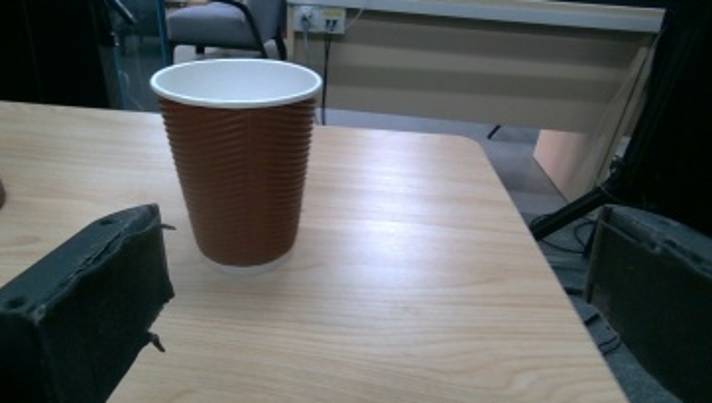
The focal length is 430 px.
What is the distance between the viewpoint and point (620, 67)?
1.468m

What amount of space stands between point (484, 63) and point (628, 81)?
0.489m

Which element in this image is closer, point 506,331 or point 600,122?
point 506,331

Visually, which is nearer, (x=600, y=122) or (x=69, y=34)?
(x=69, y=34)

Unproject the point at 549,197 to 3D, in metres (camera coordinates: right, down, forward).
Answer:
(0.798, -0.017, 1.789)

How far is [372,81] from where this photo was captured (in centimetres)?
150.6

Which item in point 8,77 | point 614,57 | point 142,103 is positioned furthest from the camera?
point 142,103

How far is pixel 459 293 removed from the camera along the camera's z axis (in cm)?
25.5

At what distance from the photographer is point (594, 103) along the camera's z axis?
5.031ft

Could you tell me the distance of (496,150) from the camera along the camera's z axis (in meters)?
2.201

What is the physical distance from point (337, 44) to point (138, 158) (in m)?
1.184

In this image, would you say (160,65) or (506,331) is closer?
(506,331)

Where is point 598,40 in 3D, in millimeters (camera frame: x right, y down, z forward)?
(803, -535, 1425)

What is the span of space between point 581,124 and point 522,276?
1.522 meters

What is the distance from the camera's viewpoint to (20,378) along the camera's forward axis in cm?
5.5

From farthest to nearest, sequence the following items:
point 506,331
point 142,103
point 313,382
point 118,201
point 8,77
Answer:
point 142,103 → point 8,77 → point 118,201 → point 506,331 → point 313,382

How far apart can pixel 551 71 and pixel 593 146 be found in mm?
357

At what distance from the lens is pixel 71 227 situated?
0.279 metres

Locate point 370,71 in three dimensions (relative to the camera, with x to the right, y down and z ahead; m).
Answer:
(0.051, -0.454, 1.491)

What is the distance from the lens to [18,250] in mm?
254

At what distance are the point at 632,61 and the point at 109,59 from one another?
5.833 ft

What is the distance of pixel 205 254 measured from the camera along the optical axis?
0.253 meters

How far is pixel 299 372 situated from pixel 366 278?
7.7cm
